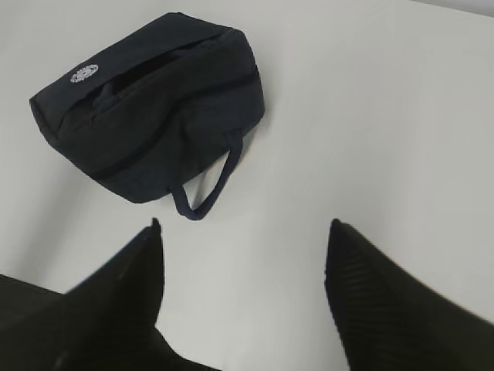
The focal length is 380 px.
To fit around the lunch bag, the fingers should spread 20.7 cm.
The distance between the lens and the lunch bag is 36.4 cm.
